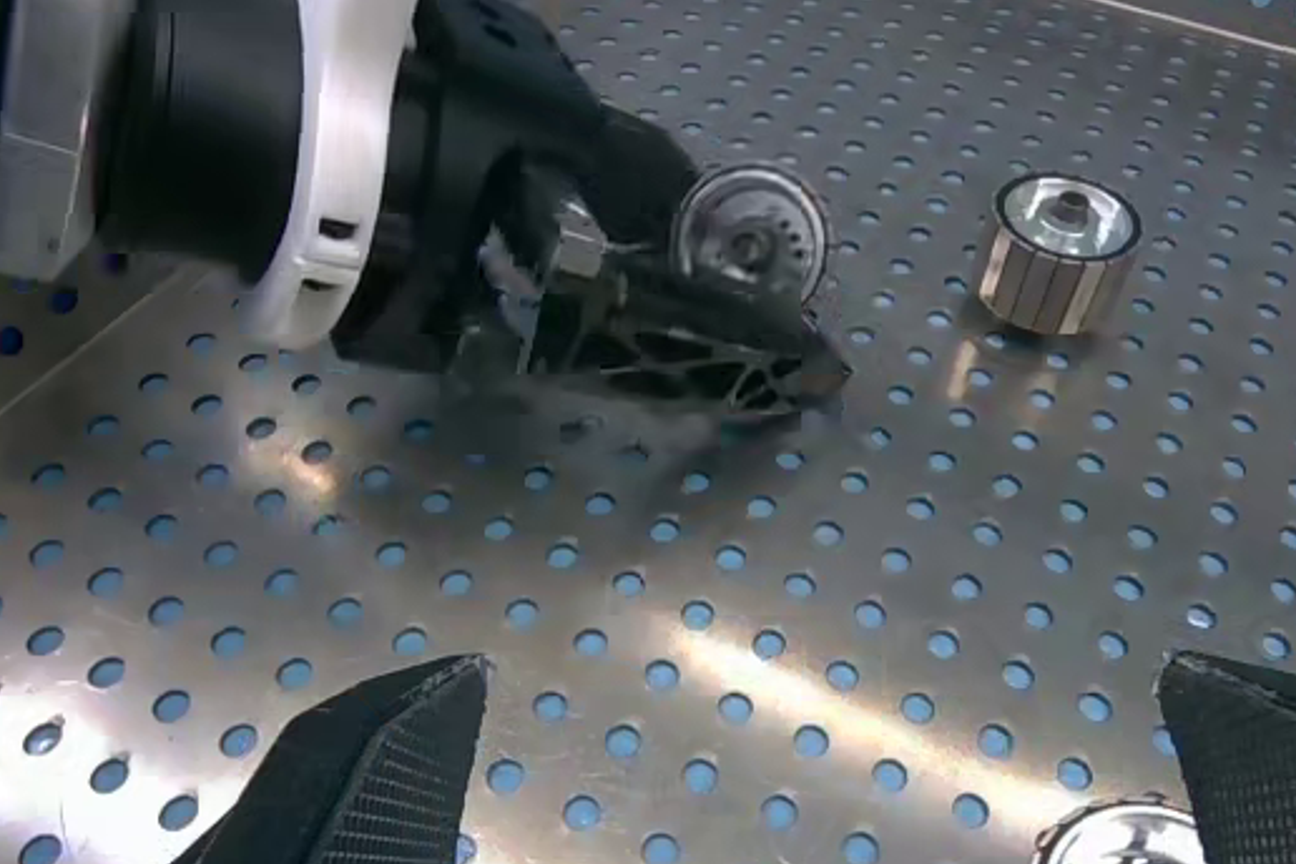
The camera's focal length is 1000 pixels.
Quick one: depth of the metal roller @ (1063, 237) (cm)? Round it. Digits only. 24
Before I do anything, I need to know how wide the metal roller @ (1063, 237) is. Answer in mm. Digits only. 33
